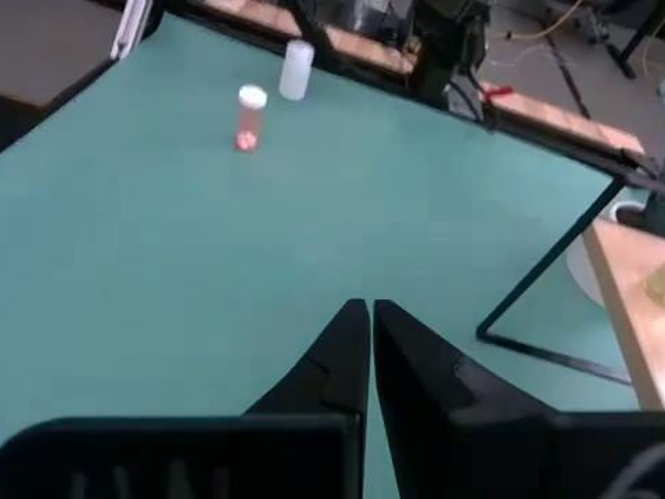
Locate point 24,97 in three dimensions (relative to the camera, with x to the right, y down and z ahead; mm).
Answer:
(-1076, -530, 1573)

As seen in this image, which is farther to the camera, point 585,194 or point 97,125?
point 585,194

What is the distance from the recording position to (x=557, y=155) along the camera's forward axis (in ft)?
2.068

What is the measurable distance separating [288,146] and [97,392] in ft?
1.013

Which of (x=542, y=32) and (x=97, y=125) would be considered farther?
(x=542, y=32)

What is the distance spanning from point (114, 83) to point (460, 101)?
1.420 feet

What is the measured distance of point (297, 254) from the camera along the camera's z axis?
391 millimetres

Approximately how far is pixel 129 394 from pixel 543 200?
0.491 m

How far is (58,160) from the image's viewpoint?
0.389 m

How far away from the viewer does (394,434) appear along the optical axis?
0.088 meters

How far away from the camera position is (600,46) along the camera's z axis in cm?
422.2

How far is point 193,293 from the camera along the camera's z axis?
339 millimetres

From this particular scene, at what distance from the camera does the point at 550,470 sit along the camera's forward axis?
38mm

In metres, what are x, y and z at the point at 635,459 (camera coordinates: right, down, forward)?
(0.025, 0.017, 0.036)

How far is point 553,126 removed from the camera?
65.3 cm

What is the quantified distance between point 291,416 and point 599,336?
0.462 meters

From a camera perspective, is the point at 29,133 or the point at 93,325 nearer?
the point at 93,325
